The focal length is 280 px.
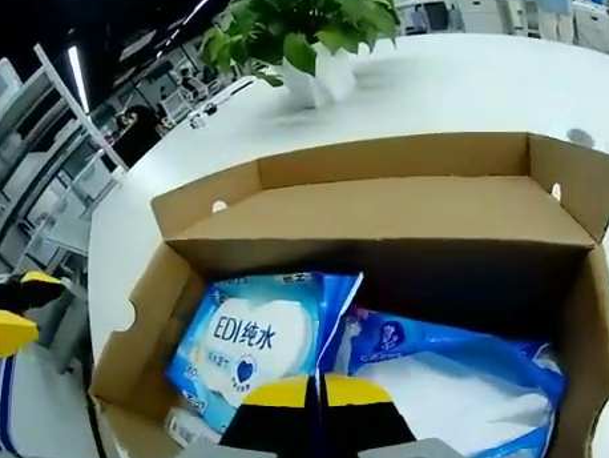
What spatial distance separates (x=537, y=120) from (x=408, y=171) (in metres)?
0.215

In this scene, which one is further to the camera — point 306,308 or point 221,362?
point 221,362

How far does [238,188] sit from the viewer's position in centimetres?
30.4

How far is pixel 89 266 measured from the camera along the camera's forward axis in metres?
0.613

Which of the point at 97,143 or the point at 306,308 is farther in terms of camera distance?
the point at 97,143

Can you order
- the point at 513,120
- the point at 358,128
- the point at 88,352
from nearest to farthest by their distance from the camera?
the point at 513,120
the point at 358,128
the point at 88,352

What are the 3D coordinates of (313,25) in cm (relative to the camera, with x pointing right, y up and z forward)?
(1.0, 33.0, 36.8)

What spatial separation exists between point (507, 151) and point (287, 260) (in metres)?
0.203

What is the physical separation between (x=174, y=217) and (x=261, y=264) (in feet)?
0.354

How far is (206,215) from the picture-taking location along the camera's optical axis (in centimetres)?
26.3

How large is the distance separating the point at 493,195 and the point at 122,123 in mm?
6011

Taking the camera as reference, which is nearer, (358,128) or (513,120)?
(513,120)

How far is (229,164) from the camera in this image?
0.523m

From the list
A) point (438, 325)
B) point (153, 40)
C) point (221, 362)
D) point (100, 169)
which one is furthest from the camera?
point (153, 40)

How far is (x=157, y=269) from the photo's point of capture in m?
0.211

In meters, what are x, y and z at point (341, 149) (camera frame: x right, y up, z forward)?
(0.036, 0.080, 0.272)

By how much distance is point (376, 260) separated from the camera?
13.1 centimetres

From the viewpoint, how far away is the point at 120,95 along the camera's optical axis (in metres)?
4.353

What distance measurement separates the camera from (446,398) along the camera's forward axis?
0.088 meters

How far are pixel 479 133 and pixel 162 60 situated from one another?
6344 mm

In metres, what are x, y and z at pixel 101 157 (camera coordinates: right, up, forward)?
(-1.508, 0.564, 1.648)

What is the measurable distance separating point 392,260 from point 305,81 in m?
0.454

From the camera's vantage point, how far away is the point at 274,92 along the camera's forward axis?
789mm
